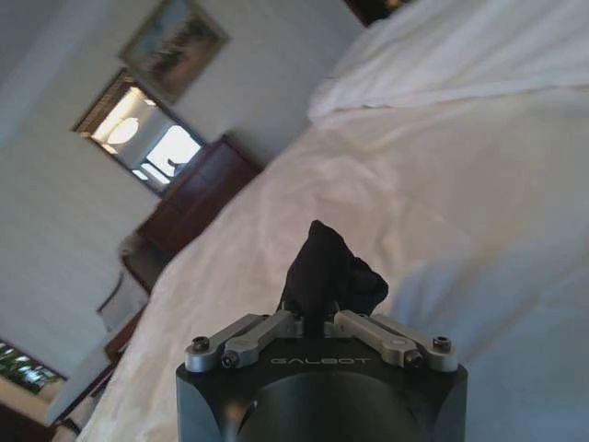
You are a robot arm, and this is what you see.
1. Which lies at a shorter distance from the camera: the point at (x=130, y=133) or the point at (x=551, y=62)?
the point at (x=551, y=62)
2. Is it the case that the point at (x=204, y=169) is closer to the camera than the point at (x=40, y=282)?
yes
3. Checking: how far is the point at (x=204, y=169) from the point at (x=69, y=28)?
around 168 centimeters
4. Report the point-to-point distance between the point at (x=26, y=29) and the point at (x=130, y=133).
around 103 centimeters
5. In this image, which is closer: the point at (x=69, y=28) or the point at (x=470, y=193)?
the point at (x=470, y=193)
